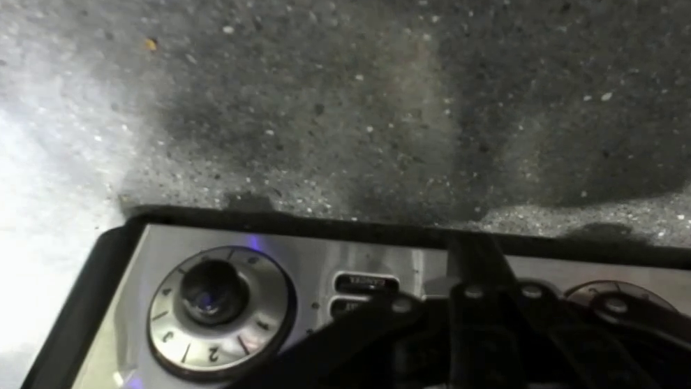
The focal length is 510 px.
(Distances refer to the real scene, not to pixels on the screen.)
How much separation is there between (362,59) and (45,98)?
11.0cm

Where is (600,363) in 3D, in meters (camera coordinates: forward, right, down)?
(0.089, 0.046, 0.031)

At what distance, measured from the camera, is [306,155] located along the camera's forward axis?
7.38 inches

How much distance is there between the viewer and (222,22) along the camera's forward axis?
14.7 centimetres

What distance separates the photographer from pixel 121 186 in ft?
0.710

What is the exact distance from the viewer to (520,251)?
8.56 inches

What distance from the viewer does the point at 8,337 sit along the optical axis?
38.6cm

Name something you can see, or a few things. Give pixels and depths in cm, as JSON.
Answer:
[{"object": "numbered dial", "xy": [220, 309], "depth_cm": 17.5}, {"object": "bench", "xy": [360, 100], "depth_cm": 16.4}, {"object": "toaster", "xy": [318, 262], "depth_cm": 20.0}]

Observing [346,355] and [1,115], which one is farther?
[1,115]

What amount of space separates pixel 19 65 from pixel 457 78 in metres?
0.138

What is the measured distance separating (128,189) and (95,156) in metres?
0.020

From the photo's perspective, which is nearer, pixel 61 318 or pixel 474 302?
pixel 474 302

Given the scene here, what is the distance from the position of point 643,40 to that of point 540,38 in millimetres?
27

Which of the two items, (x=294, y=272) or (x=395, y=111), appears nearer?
(x=395, y=111)

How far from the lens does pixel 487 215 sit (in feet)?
0.666

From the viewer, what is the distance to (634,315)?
0.111m

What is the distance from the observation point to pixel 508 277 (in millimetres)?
135

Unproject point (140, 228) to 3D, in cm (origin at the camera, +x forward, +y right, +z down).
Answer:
(21.5, -8.4, 1.4)
